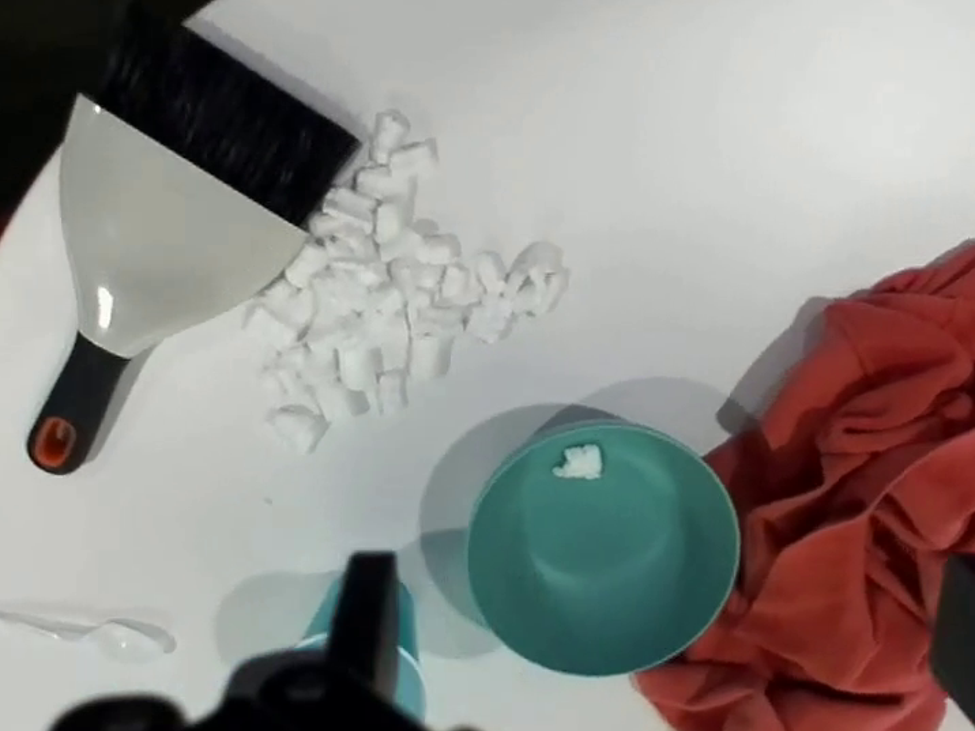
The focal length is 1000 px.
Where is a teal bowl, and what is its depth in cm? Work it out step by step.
Position in the image: (605, 557)
Opposite edges: (466, 548), (738, 548)
Span in the image = 738 - 466 = 272 px
Real span: about 17.3 cm
Distance from the camera = focal length * real span / span in the image = 1000 * 17.3 / 272 = 63.6 cm
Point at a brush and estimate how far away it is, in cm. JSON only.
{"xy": [204, 158], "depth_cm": 57.7}
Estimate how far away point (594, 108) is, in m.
0.596
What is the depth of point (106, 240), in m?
0.608
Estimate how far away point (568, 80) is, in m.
0.590
